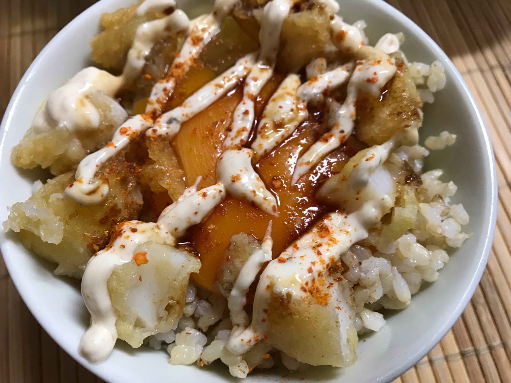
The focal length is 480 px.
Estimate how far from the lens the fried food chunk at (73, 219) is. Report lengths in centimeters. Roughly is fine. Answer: 13
